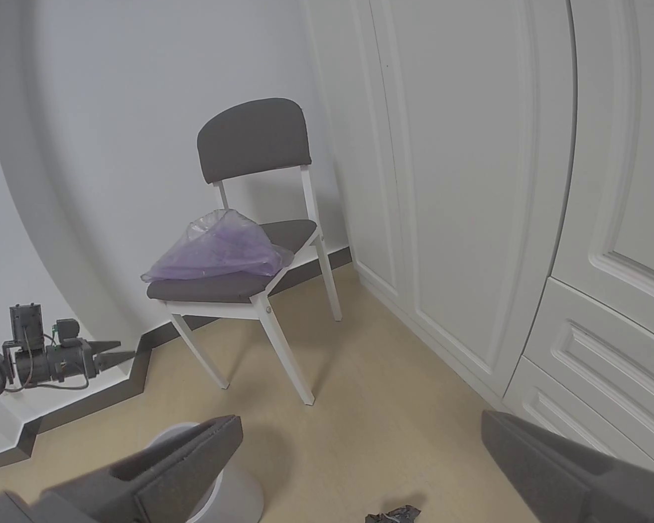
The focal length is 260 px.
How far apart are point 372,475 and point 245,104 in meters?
1.038

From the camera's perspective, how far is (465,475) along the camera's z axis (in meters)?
0.411

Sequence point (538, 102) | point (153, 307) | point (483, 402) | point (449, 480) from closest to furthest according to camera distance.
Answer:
point (538, 102) → point (449, 480) → point (483, 402) → point (153, 307)

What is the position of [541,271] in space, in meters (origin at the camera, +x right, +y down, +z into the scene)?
(0.325, 0.007, 0.313)

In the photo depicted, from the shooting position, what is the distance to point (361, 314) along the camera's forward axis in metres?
1.003

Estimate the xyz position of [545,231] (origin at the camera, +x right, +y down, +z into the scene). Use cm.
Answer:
(30.7, -5.1, 28.9)

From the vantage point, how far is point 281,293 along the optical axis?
4.169 ft

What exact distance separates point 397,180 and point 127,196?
39.33 inches

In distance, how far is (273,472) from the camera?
0.532 metres

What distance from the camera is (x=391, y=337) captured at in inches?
33.69

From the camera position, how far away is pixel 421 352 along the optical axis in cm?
76.5

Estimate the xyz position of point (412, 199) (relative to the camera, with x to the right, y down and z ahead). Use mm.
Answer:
(197, -148, 577)

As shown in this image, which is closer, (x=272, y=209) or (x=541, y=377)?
(x=541, y=377)

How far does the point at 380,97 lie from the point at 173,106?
0.789 meters

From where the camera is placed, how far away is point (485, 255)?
16.59 inches

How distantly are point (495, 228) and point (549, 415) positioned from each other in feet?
1.285

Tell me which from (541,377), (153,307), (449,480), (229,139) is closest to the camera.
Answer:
(541,377)

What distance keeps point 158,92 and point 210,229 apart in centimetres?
66.0

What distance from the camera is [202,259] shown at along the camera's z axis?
0.571 meters

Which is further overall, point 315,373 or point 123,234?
point 123,234

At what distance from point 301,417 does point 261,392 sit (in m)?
0.177

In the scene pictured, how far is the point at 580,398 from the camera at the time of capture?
0.266m

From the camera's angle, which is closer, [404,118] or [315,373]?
[404,118]
